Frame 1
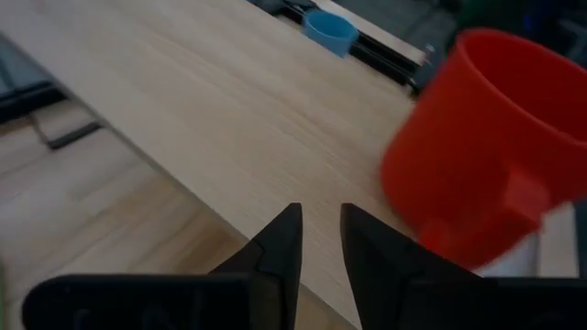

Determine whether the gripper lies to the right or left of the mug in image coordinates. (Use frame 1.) left
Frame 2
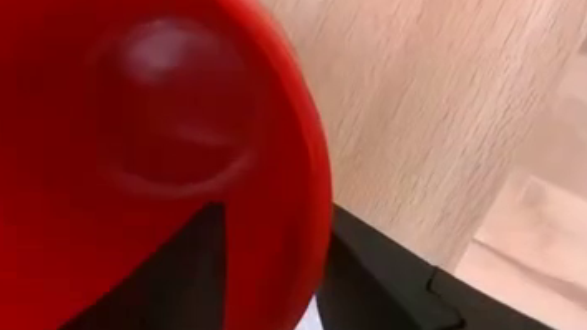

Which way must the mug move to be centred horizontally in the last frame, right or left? right
